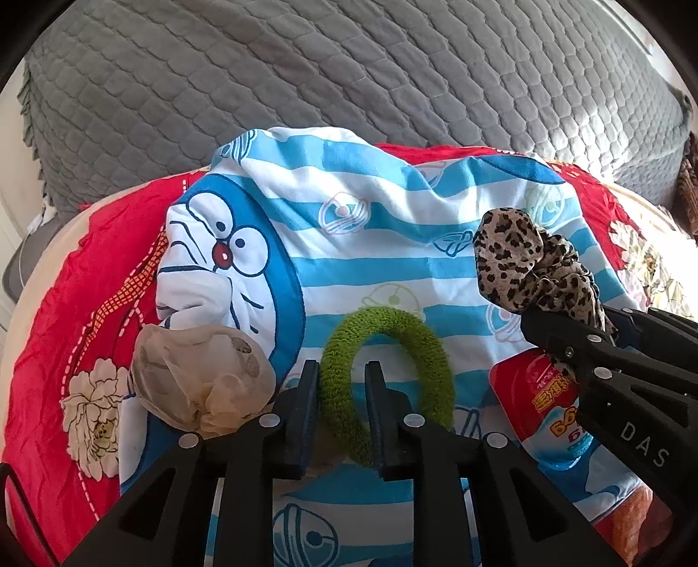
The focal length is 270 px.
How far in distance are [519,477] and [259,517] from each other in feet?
0.207

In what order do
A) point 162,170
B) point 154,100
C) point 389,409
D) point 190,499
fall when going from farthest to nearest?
point 162,170 > point 154,100 > point 389,409 > point 190,499

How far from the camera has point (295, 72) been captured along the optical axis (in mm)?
285

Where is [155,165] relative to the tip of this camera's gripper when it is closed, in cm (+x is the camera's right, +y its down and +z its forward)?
(-31.5, -25.9, 22.1)

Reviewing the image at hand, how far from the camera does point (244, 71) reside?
0.270 meters

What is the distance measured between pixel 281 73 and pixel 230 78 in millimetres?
75

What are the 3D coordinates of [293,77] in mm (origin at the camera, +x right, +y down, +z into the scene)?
(-62, -311, 291)

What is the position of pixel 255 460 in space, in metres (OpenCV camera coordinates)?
(-0.020, 0.042, 0.056)

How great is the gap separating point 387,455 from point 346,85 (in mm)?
426

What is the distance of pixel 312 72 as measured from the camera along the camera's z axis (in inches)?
11.31

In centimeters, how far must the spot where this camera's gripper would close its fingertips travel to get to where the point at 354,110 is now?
37.7

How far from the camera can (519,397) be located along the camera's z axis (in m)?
0.094

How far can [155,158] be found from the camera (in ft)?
1.123

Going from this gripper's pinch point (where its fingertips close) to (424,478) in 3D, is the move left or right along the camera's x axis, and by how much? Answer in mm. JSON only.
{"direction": "right", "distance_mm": 21}

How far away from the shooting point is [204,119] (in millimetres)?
316

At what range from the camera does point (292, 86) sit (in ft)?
0.990

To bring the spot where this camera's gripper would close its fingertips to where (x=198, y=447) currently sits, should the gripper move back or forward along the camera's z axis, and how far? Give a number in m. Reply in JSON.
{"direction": "back", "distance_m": 0.072}

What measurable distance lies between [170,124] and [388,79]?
0.347m

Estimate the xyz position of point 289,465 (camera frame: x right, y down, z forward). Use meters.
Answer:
(-0.012, 0.045, 0.060)

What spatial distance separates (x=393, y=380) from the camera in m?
0.127

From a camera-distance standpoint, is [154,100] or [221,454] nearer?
[221,454]

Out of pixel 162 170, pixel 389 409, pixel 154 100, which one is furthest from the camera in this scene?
pixel 162 170

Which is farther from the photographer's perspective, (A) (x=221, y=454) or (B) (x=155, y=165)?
(B) (x=155, y=165)

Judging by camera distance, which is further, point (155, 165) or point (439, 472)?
point (155, 165)

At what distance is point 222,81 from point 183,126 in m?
0.097

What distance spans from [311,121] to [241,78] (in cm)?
13.1

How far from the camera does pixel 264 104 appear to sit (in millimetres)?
317
